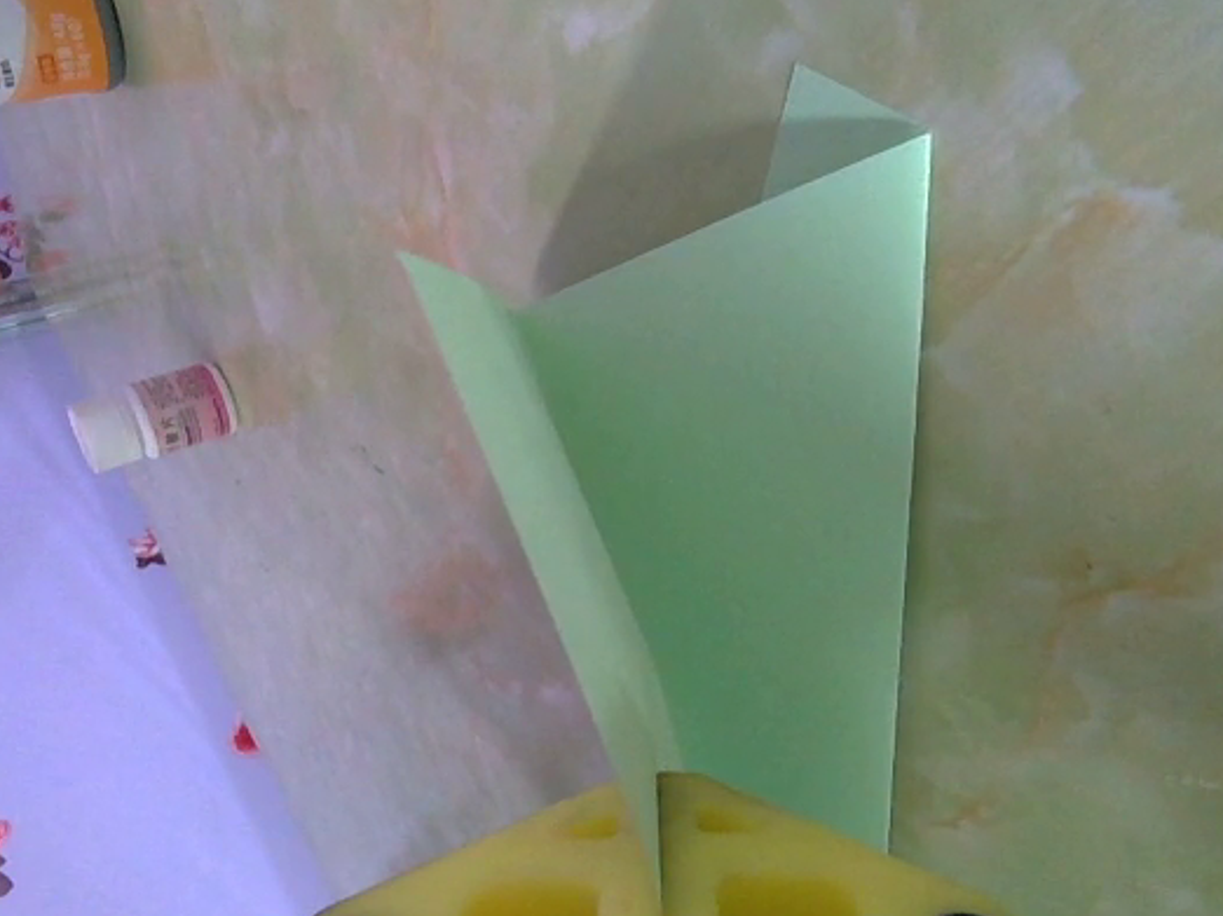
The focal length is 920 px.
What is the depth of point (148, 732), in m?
0.704
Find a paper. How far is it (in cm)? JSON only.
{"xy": [694, 418], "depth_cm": 11.7}
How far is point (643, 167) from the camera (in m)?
0.125
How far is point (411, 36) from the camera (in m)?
0.157
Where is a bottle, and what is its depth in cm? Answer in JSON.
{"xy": [162, 415], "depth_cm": 32.5}
